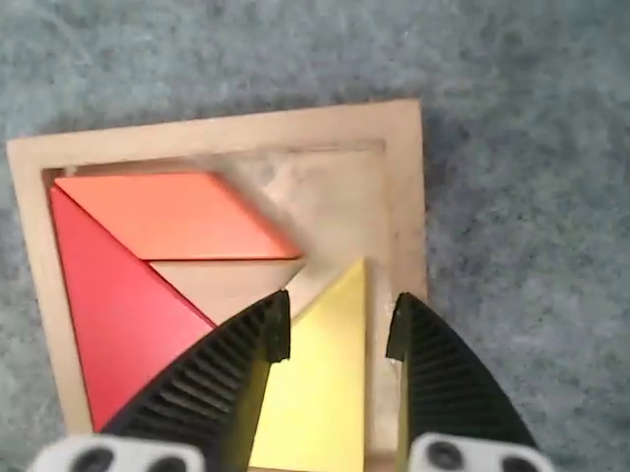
[request] how far away is the square wooden tray seen at 218,129 from the camera in this shot
[reply] 131 millimetres or so.
[request] From the camera, how far is the spot at 443,135?
[reply] Its depth is about 129 millimetres.
[request] Tell me the distance from the viewpoint to the yellow triangle seen at 325,394.
[reply] Depth: 147 millimetres.
[request] the depth at the spot at 324,101?
[reply] Somewhere near 132 millimetres.
[request] Can you measure the yellow triangle seen at 325,394 to the spot at 324,101?
[reply] Roughly 93 millimetres.
